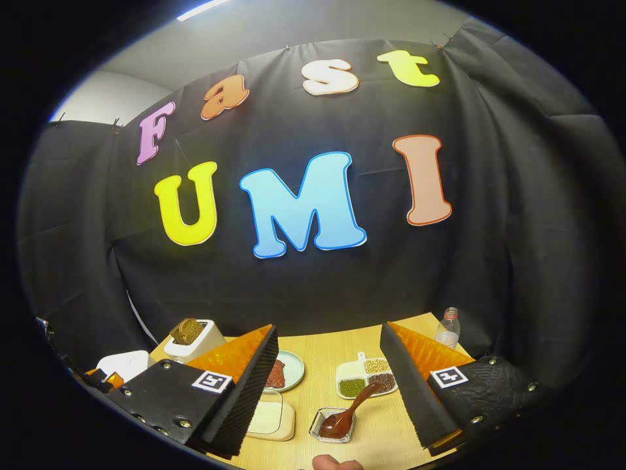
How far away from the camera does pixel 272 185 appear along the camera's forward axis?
56.6cm

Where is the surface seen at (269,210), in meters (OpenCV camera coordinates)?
(-0.122, -0.078, 0.575)

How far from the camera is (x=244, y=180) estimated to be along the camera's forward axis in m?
0.58

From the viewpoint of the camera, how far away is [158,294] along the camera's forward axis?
27.09 inches

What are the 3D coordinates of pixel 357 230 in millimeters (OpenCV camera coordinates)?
(117, -13, 545)

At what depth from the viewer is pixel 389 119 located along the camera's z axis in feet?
1.66

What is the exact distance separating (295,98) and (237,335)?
95.7 centimetres

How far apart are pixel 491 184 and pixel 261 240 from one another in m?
0.76

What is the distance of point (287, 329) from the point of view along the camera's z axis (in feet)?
2.06

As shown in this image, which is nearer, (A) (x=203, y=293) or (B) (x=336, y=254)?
(B) (x=336, y=254)

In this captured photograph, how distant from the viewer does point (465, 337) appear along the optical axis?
1.725 ft

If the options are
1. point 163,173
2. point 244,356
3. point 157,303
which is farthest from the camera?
point 157,303

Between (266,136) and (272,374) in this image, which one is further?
(266,136)

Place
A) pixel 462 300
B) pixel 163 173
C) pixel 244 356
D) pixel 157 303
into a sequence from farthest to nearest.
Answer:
1. pixel 157 303
2. pixel 163 173
3. pixel 462 300
4. pixel 244 356

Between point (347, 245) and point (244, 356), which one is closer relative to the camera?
point (244, 356)

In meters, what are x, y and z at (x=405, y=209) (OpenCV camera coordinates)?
(0.251, -0.081, 0.525)

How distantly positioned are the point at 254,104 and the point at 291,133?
0.676ft

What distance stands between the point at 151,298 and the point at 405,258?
1052 millimetres

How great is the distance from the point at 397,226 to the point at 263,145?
47.2 cm

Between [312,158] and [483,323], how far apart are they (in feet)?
2.91

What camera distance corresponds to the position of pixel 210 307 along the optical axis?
0.66 meters

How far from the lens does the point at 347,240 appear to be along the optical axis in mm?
551

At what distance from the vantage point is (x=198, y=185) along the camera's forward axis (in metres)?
0.60
